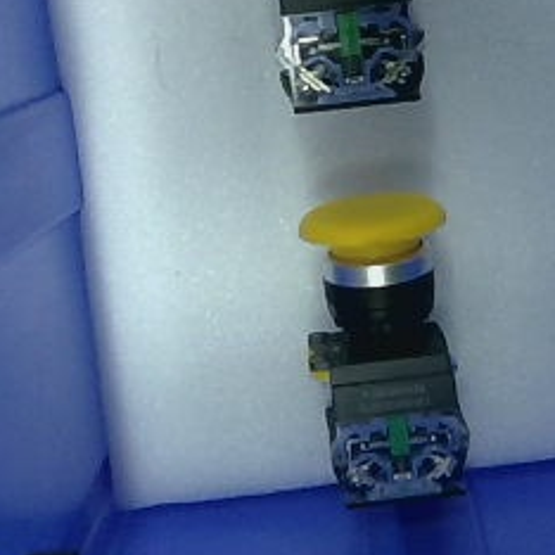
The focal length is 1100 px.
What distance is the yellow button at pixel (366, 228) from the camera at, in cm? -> Somewhere near 27.5 cm.
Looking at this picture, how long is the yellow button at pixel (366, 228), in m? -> 0.035 m end to end.
